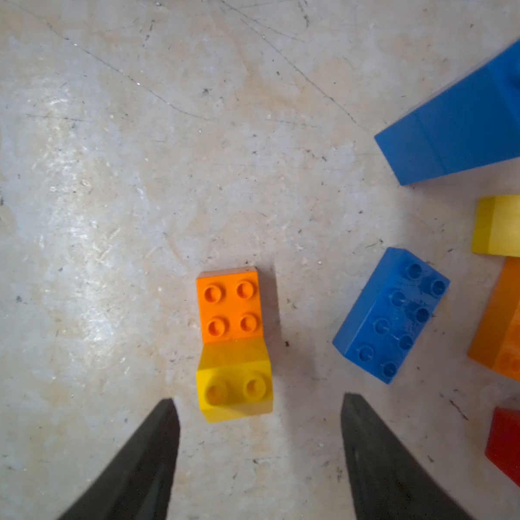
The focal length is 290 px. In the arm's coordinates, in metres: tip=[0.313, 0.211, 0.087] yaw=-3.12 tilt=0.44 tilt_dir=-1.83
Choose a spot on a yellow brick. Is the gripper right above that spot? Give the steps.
Yellow brick: pixel (235, 369)
Where the gripper would land: (248, 376)
Gap right in the picture ≈ -0.006 m
Gap up in the picture ≈ 0.002 m
Picture right, in the arm's axes = (cos(yaw), sin(yaw)) = (cos(-3.12), sin(-3.12)) = (-1.000, -0.022)
Picture up, in the arm's axes = (-sin(yaw), cos(yaw)) = (0.022, -1.000)
Move = gap right · picture right + gap up · picture up = -0.006 · (-1.000, -0.022) + 0.002 · (0.022, -1.000) = (0.006, -0.002) m
Target = tip + move = (0.313, 0.211) + (0.006, -0.002) = (0.319, 0.209) m
Length of the move = √(0.006² + (-0.002)²) = 0.006 m
Lined up (within 0.02 m)? 0.006 < 0.02, so yes
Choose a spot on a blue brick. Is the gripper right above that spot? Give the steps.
Blue brick: pixel (403, 291)
Where the gripper would land: (248, 376)
Gap right in the picture ≈ 0.087 m
Gap up in the picture ≈ 0.030 m
Picture right, in the arm's axes = (cos(yaw), sin(yaw)) = (cos(-3.12), sin(-3.12)) = (-1.000, -0.022)
Picture up, in the arm's axes = (-sin(yaw), cos(yaw)) = (0.022, -1.000)
Move = gap right · picture right + gap up · picture up = 0.087 · (-1.000, -0.022) + 0.030 · (0.022, -1.000) = (-0.086, -0.032) m
Target = tip + move = (0.313, 0.211) + (-0.086, -0.032) = (0.227, 0.179) m
Length of the move = √((-0.086)² + (-0.032)²) = 0.092 m
Lined up (within 0.02 m)? 0.092 ≥ 0.02, so no
